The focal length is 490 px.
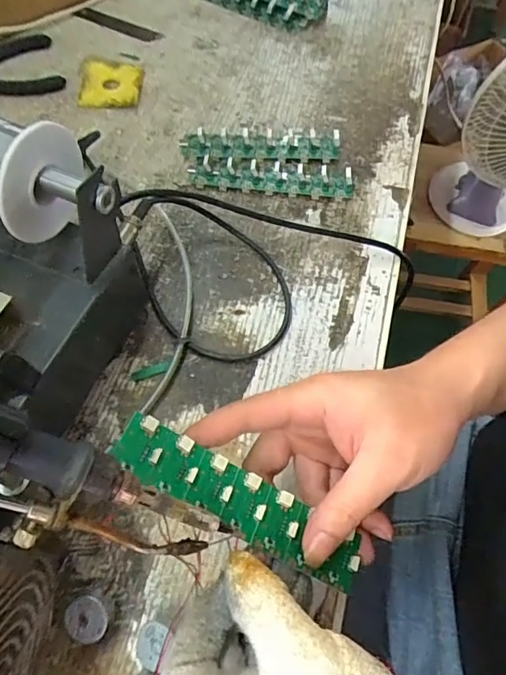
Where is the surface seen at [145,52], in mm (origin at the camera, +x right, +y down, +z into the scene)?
(-107, -284, 488)

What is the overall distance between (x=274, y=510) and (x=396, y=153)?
33.7 cm

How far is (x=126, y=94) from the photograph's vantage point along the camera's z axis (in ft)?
1.479

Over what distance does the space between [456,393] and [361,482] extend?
0.072 meters

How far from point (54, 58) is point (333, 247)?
339mm

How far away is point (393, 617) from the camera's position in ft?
1.409

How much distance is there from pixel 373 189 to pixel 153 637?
0.364 m

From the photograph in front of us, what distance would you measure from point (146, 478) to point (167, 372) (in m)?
0.115

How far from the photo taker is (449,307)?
1068 millimetres

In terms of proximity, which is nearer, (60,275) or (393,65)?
(60,275)

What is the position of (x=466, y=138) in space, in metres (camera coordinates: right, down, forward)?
(0.275, -0.255, 0.630)

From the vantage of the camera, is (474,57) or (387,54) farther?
(474,57)

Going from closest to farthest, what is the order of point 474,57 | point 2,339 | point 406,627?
point 2,339 → point 406,627 → point 474,57

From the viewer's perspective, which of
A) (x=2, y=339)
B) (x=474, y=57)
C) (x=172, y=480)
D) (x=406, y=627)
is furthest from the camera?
(x=474, y=57)

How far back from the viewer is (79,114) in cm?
45.0

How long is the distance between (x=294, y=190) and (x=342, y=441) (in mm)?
240

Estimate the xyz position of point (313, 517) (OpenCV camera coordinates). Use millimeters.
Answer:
(31, 90, 246)

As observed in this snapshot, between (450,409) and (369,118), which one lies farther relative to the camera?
(369,118)

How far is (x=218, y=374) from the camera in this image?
346 mm

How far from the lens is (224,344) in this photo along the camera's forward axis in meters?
0.356

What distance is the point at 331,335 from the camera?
0.362 meters

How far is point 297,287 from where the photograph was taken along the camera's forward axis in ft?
1.240

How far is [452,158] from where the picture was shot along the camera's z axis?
0.846 metres
